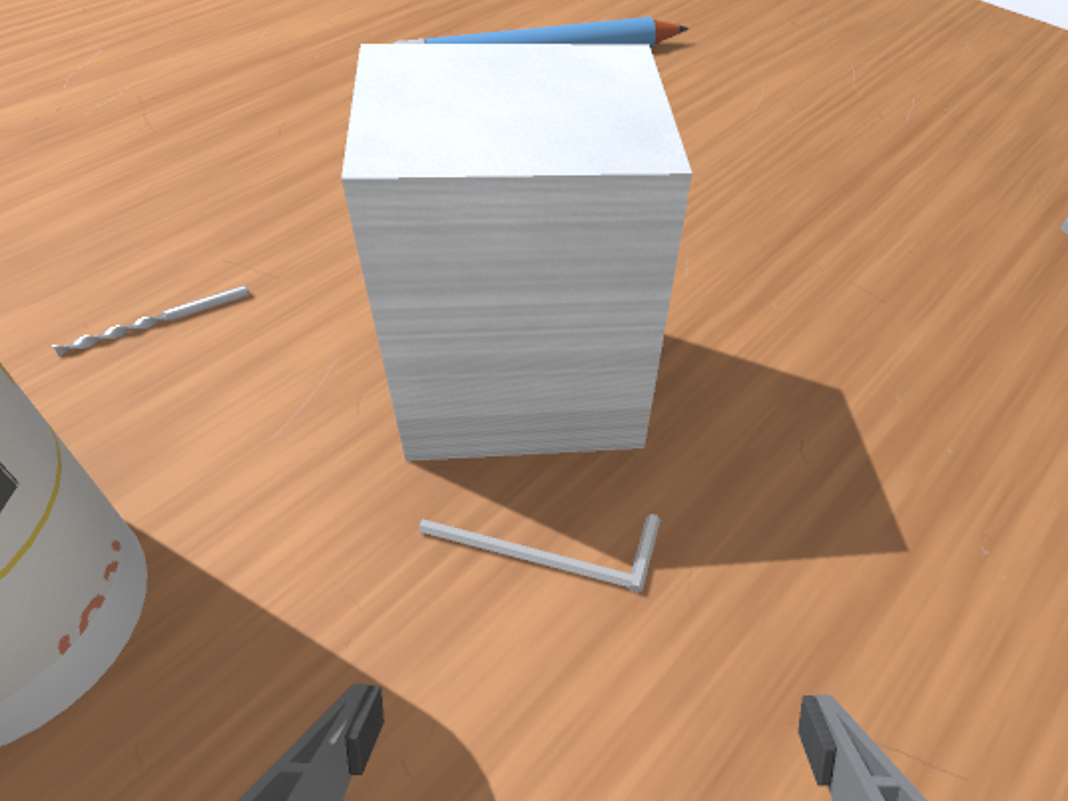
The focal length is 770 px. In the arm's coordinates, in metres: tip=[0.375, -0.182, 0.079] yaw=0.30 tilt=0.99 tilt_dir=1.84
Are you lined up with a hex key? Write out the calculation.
Hex key: pixel (558, 560)
Going straight down, the gripper lands at: (583, 755)
Error right in the picture ~ -0.008 m
Error up in the picture ~ 0.046 m
Picture right, in the arm's axes = (cos(yaw), sin(yaw)) = (cos(0.30), sin(0.30)) = (0.955, 0.296)
Picture up, in the arm's axes = (-sin(yaw), cos(yaw)) = (-0.296, 0.955)
Move = error right * picture right + error up * picture up = -0.008 * (0.955, 0.296) + 0.046 * (-0.296, 0.955) = (-0.021, 0.042) m
New position = tip + move = (0.375, -0.182) + (-0.021, 0.042) = (0.354, -0.140) m
Distance to move = sqrt((-0.021)**2 + 0.042**2) = 0.047 m
Lined up (within 0.02 m)? 0.047 >= 0.02, so no
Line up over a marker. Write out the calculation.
Marker: pixel (572, 34)
Going straight down, the gripper lands at: (583, 755)
Error right in the picture ~ -0.014 m
Error up in the picture ~ 0.316 m
Picture right, in the arm's axes = (cos(yaw), sin(yaw)) = (cos(0.30), sin(0.30)) = (0.955, 0.296)
Picture up, in the arm's axes = (-sin(yaw), cos(yaw)) = (-0.296, 0.955)
Move = error right * picture right + error up * picture up = -0.014 * (0.955, 0.296) + 0.316 * (-0.296, 0.955) = (-0.107, 0.298) m
New position = tip + move = (0.375, -0.182) + (-0.107, 0.298) = (0.268, 0.116) m
Distance to move = sqrt((-0.107)**2 + 0.298**2) = 0.317 m
Lined up to begin with (within 0.02 m)? 0.317 >= 0.02, so no
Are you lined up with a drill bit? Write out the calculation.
Drill bit: pixel (152, 321)
Going straight down, the gripper lands at: (583, 755)
Error right in the picture ~ -0.137 m
Error up in the picture ~ 0.125 m
Picture right, in the arm's axes = (cos(yaw), sin(yaw)) = (cos(0.30), sin(0.30)) = (0.955, 0.296)
Picture up, in the arm's axes = (-sin(yaw), cos(yaw)) = (-0.296, 0.955)
Move = error right * picture right + error up * picture up = -0.137 * (0.955, 0.296) + 0.125 * (-0.296, 0.955) = (-0.168, 0.079) m
New position = tip + move = (0.375, -0.182) + (-0.168, 0.079) = (0.207, -0.103) m
Distance to move = sqrt((-0.168)**2 + 0.079**2) = 0.186 m
Lined up (within 0.02 m)? 0.186 >= 0.02, so no
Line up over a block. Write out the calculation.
Block: pixel (517, 240)
Going straight down, the gripper lands at: (583, 755)
Error right in the picture ~ -0.020 m
Error up in the picture ~ 0.081 m
Picture right, in the arm's axes = (cos(yaw), sin(yaw)) = (cos(0.30), sin(0.30)) = (0.955, 0.296)
Picture up, in the arm's axes = (-sin(yaw), cos(yaw)) = (-0.296, 0.955)
Move = error right * picture right + error up * picture up = -0.020 * (0.955, 0.296) + 0.081 * (-0.296, 0.955) = (-0.043, 0.071) m
New position = tip + move = (0.375, -0.182) + (-0.043, 0.071) = (0.332, -0.111) m
Distance to move = sqrt((-0.043)**2 + 0.071**2) = 0.083 m
Lined up to begin with (within 0.02 m)? 0.083 >= 0.02, so no
